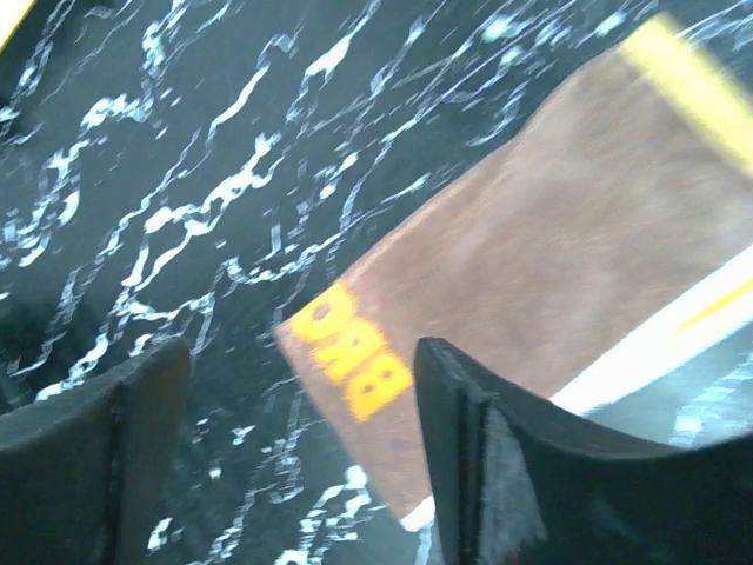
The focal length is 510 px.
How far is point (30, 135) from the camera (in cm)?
42.0
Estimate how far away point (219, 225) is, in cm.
34.4
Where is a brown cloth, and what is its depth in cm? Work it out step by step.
Location: (597, 217)
Edges: (330, 420), (696, 132)
Apparent size = √((696 − 330)² + (420 − 132)²) = 466 px
Real size ≈ 22.7 cm
Distance = focal length × real size ÷ apparent size = 510 × 22.7 ÷ 466 = 24.8 cm
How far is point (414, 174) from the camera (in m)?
0.295
